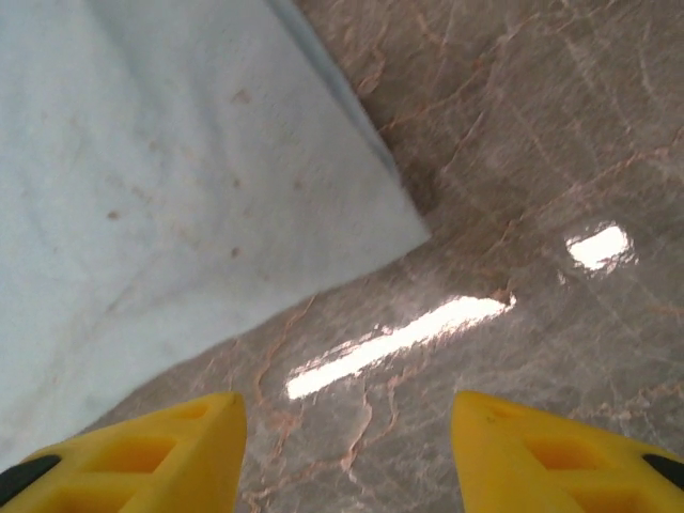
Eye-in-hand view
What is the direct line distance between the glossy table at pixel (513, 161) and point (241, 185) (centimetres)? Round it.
7
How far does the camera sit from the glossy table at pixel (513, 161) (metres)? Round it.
0.10
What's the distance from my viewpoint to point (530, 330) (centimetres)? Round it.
12
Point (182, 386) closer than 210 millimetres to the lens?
yes
